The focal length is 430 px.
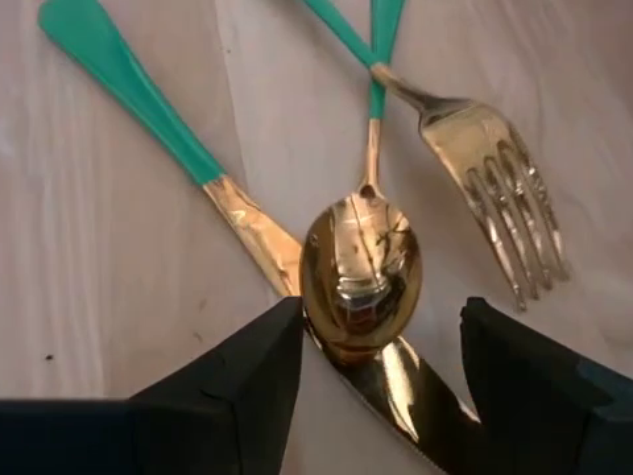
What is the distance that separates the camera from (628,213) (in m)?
0.134

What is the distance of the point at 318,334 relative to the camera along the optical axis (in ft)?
0.378

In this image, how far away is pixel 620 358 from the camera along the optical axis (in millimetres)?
116

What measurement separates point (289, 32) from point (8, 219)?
11.8 cm

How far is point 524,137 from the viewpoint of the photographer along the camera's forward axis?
0.146 m

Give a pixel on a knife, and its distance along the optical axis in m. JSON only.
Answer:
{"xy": [182, 145], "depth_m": 0.142}

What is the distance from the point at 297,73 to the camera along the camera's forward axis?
6.27 inches

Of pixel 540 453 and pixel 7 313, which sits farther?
pixel 7 313

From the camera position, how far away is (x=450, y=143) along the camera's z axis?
0.392ft

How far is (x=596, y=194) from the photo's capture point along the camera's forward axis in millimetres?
137

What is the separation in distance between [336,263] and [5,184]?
0.114 m

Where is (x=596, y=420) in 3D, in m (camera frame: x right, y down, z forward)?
(0.038, 0.025, 0.054)

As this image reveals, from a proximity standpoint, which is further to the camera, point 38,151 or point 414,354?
point 38,151

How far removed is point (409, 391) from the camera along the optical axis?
0.112 meters

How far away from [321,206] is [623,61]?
135mm

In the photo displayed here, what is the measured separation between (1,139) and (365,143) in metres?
0.124

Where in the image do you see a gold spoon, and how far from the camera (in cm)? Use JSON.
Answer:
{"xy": [360, 269], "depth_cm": 10.7}

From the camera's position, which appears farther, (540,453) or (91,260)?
(91,260)

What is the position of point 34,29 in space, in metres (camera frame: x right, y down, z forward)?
(-0.108, -0.080, 0.169)

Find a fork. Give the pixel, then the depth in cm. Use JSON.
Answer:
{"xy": [491, 178], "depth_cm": 11.9}
